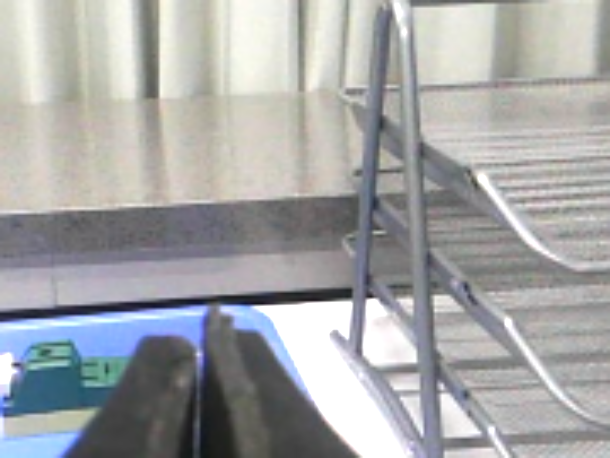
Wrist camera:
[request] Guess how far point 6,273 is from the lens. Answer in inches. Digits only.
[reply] 28.9
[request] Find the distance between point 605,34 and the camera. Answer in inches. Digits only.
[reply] 56.5
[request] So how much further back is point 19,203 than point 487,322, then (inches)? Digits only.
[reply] 12.1
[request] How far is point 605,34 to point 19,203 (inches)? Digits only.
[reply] 40.1
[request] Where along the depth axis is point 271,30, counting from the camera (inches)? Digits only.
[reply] 51.4
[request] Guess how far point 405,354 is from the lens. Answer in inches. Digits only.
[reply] 26.4
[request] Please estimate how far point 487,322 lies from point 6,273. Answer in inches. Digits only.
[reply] 17.7
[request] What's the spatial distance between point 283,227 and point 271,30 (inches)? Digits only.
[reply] 24.1
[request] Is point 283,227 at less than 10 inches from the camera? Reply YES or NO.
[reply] NO
